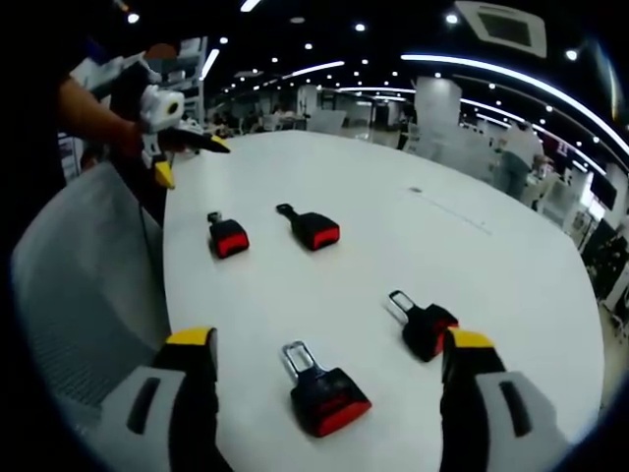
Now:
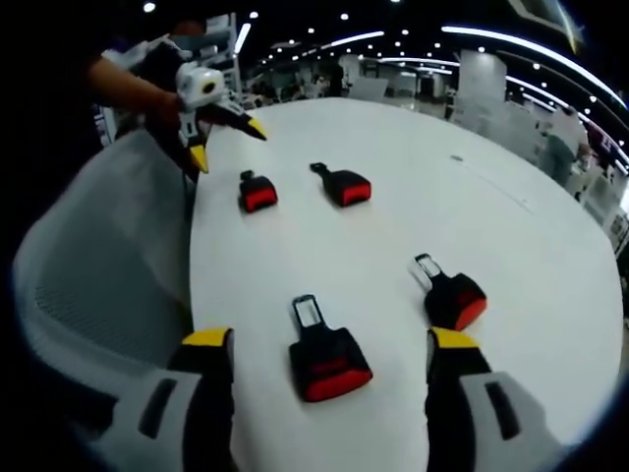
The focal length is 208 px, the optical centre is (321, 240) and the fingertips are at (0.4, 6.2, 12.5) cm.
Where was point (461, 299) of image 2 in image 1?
[435, 328]
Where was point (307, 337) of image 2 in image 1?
[303, 381]
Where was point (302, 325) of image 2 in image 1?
[296, 371]
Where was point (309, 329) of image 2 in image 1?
[303, 374]
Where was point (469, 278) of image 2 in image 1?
[441, 308]
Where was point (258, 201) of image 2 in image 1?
[231, 246]
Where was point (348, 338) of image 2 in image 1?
[343, 376]
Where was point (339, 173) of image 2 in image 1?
[307, 216]
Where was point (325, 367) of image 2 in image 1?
[329, 404]
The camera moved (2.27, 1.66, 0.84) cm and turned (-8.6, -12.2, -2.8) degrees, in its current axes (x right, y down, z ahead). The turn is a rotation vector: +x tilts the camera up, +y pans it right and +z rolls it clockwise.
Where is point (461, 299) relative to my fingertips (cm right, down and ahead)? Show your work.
Same point in image 1: (435, 328)
Lens distortion: too large to triangulate
Estimated depth ≈ 13.4 cm
Right of the camera ≈ 11.2 cm
Down from the camera ≈ 4.7 cm
Offset = (right, down, depth) − fingertips = (11.2, 4.7, 13.4) − (0.4, 6.2, 12.5) = (10.8, -1.5, 0.9) cm
Is that point where the fingertips would close? no
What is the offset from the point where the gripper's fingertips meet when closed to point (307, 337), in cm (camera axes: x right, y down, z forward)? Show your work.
Same point in image 1: (303, 381)
Lens distortion: too large to triangulate
Estimated depth ≈ 13.8 cm
Right of the camera ≈ -1.0 cm
Down from the camera ≈ 7.0 cm
Offset = (right, down, depth) − fingertips = (-1.0, 7.0, 13.8) − (0.4, 6.2, 12.5) = (-1.4, 0.8, 1.3) cm
Is that point where the fingertips would close? maybe
